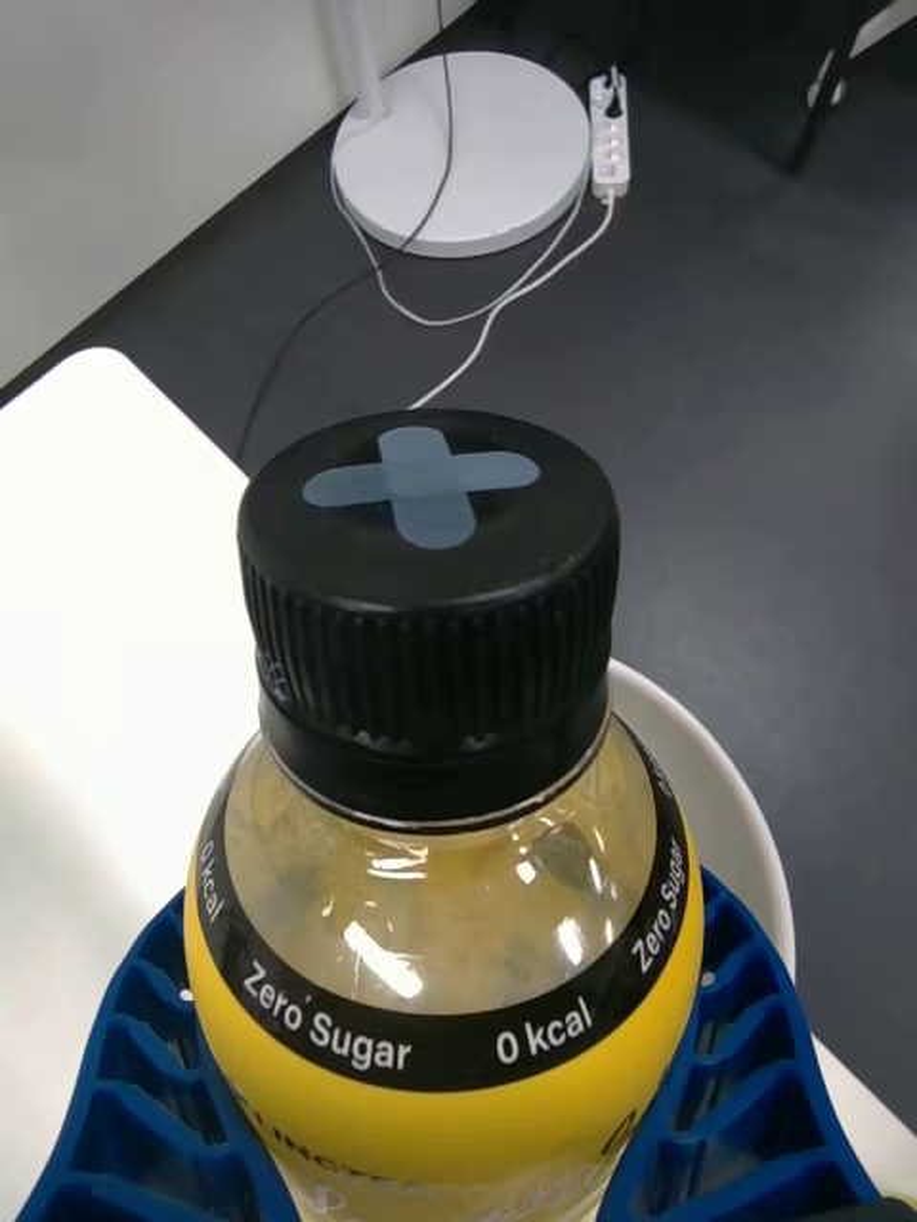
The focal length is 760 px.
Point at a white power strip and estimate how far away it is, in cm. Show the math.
Location: (610, 111)
Edge pixels: (592, 135), (629, 133)
Apparent span = √((629 - 592)² + (135 - 133)²) = 37 px
Actual span ≈ 7.9 cm
Depth = focal length · actual span / apparent span = 760 · 7.9 / 37 = 162.3 cm
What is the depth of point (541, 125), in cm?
163.0
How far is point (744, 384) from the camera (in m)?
1.404
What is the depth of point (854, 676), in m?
1.197
